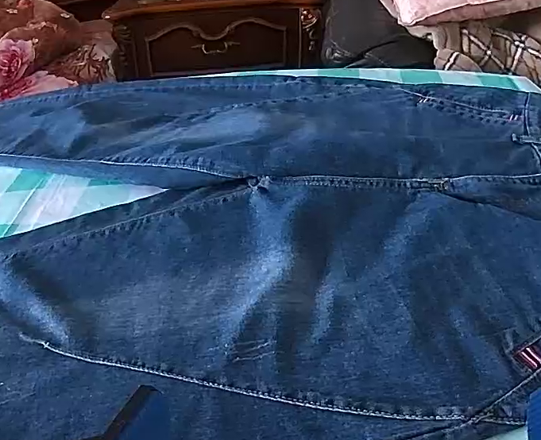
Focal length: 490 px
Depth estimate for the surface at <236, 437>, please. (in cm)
25.4 cm
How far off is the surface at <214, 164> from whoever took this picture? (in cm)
42.9 cm
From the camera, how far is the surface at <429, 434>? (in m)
0.239 m
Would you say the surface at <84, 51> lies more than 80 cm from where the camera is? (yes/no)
Yes
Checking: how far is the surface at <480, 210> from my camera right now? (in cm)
36.4 cm
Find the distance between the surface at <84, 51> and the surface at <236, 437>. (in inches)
50.1 in
